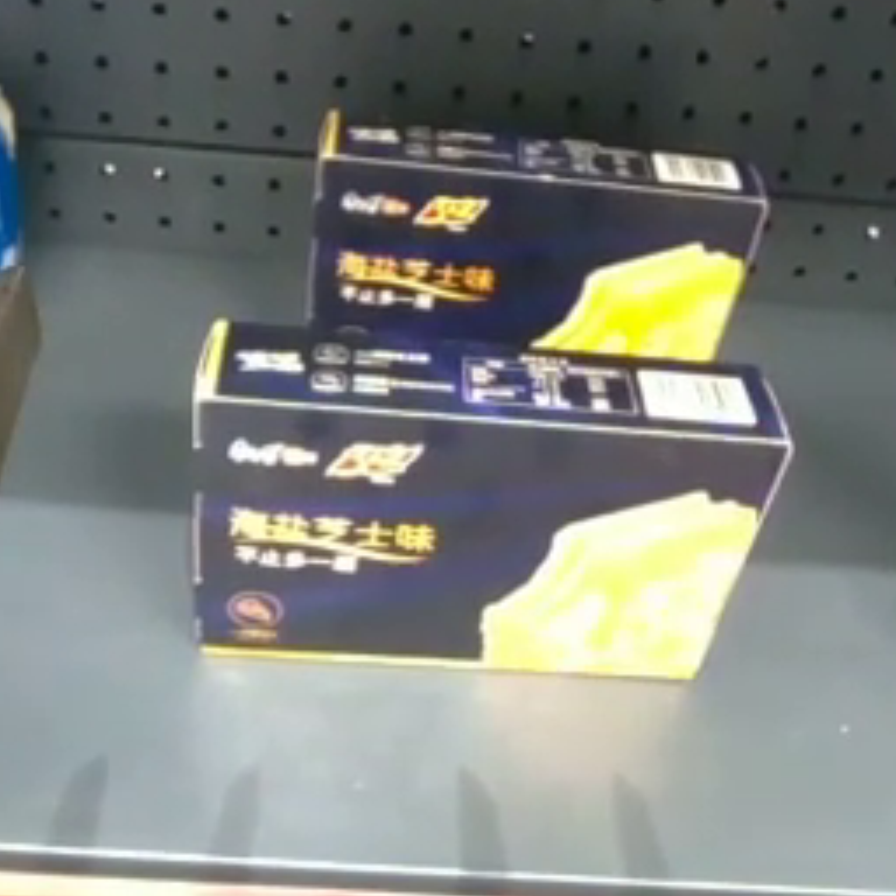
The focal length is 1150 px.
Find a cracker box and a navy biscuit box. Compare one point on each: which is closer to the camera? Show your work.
Cracker box: at (495, 239), depth ≈ 41.1 cm
Navy biscuit box: at (477, 505), depth ≈ 31.8 cm
Compare the depths: 31.8 < 41.1
Closer: navy biscuit box
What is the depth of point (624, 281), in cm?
42.0
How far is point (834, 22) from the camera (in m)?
0.501
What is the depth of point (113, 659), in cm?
35.0
